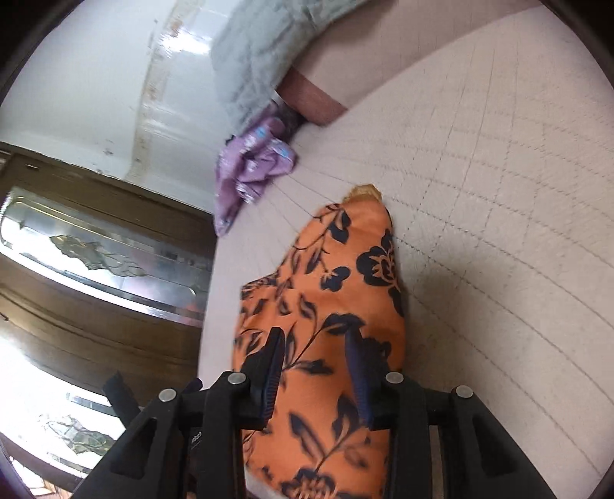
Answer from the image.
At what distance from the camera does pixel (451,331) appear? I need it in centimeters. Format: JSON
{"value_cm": 14.7}
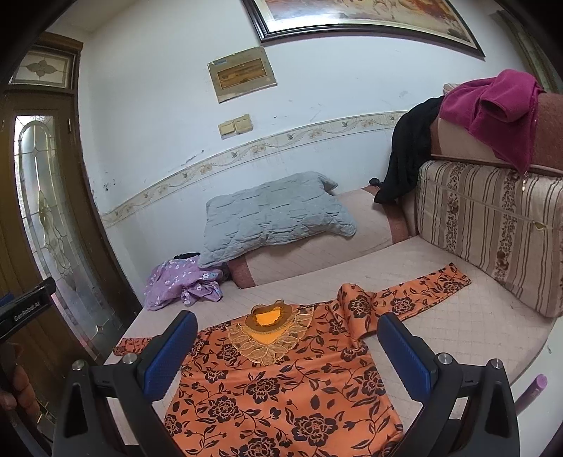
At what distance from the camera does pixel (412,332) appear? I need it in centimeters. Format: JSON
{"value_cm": 42.3}
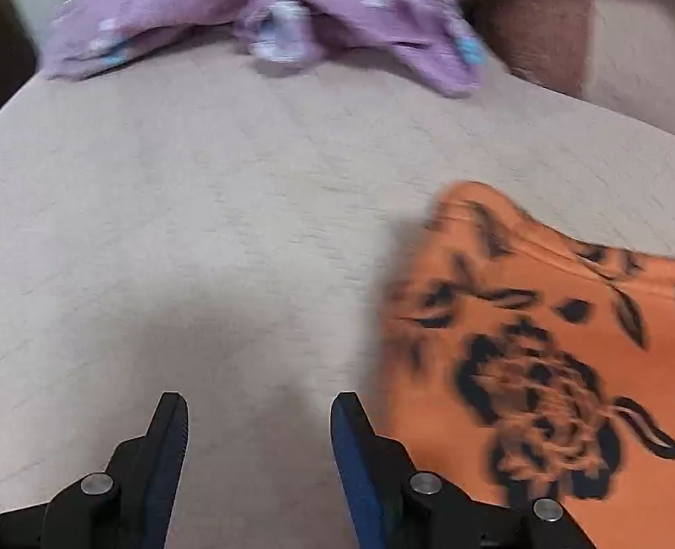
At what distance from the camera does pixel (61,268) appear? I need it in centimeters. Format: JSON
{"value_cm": 20.9}
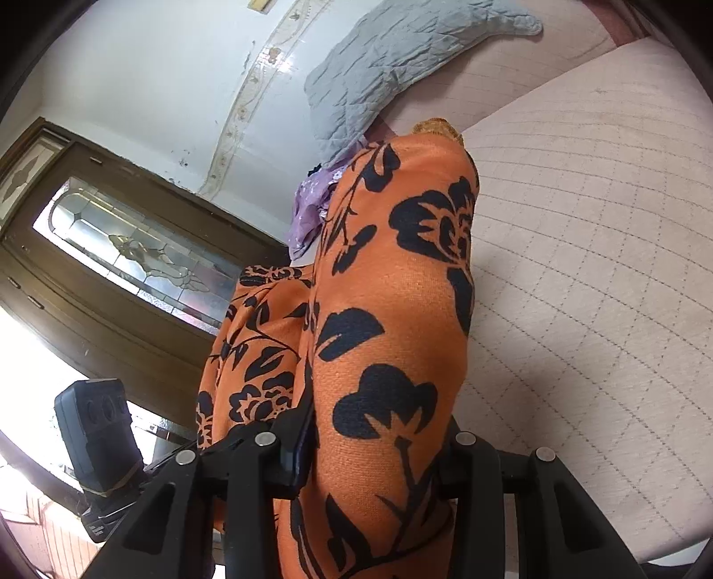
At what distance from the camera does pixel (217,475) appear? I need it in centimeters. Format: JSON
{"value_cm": 6.6}
